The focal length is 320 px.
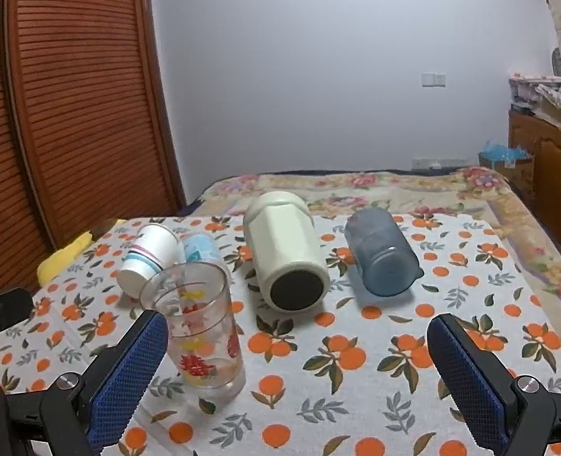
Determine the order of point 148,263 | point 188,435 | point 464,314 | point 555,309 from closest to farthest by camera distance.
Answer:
1. point 188,435
2. point 464,314
3. point 148,263
4. point 555,309

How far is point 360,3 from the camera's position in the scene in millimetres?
1711

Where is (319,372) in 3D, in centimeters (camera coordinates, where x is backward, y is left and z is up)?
(-25.6, -3.2, -12.3)

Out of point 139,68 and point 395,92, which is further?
point 395,92

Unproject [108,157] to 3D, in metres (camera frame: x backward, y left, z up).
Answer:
(-1.047, 0.630, 0.254)

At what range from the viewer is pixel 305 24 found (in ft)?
6.078

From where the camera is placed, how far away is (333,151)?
2.227 m

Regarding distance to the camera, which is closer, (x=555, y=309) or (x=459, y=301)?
(x=459, y=301)

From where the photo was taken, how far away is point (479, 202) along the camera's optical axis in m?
1.056

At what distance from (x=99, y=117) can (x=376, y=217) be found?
1051 millimetres

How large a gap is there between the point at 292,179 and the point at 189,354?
1345 mm

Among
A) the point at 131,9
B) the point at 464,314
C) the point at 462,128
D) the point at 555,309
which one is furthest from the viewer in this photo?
the point at 462,128

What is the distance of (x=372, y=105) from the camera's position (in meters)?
2.021

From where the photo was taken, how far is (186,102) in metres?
2.271

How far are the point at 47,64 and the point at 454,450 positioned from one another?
47.30 inches

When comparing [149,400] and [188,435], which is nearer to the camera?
[188,435]

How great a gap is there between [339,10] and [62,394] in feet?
7.508

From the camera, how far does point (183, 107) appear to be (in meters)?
2.293

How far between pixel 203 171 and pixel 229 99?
0.617 meters

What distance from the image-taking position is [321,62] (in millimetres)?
1959

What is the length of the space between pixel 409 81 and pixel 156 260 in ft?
6.818

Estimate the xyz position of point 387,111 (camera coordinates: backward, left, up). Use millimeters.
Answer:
(-2015, -717, 791)

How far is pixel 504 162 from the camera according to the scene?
152.7 centimetres
